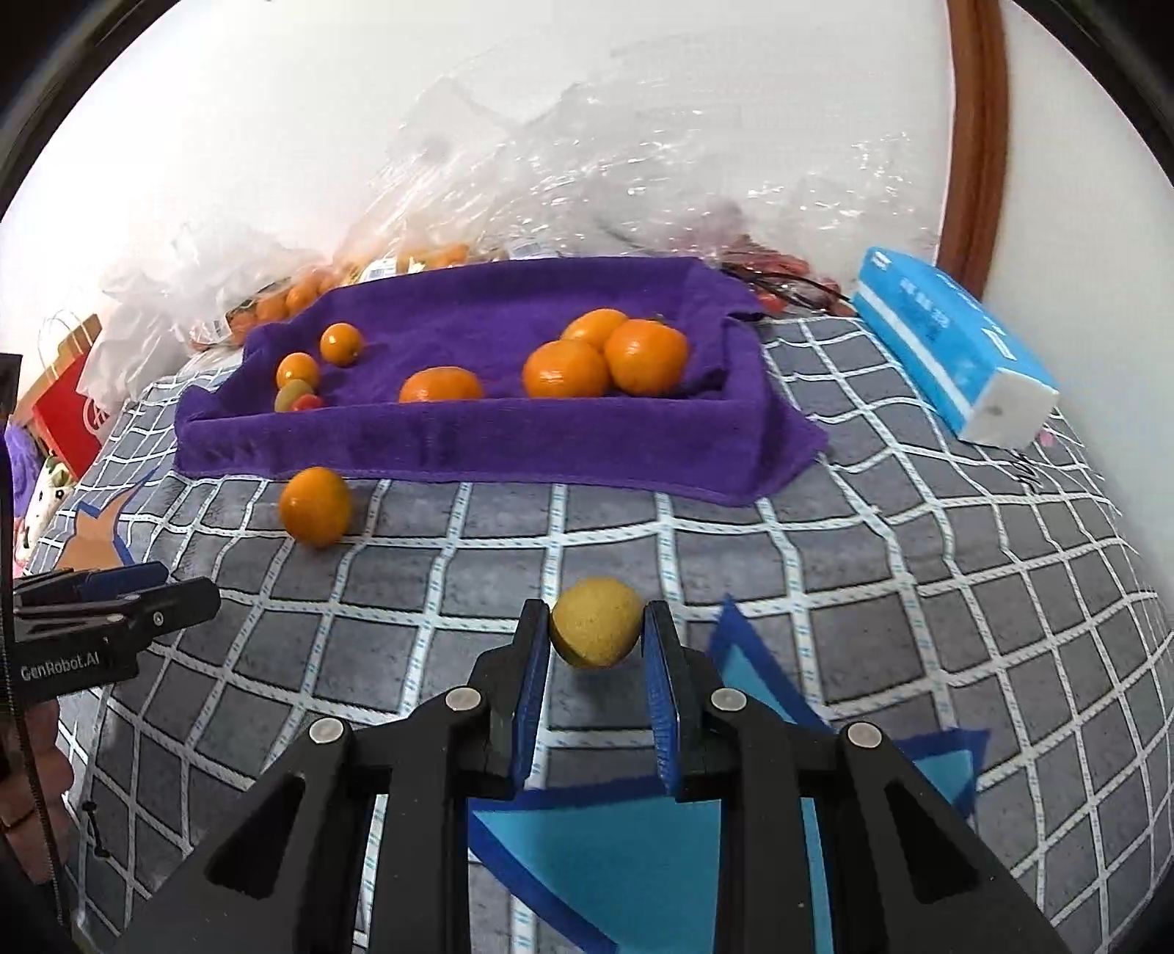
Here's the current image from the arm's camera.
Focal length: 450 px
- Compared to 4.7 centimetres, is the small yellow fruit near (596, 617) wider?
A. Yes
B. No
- B. No
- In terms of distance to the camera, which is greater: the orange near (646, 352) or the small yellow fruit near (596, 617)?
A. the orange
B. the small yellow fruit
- A. the orange
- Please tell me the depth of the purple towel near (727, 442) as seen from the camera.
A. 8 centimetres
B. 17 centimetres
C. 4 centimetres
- B. 17 centimetres
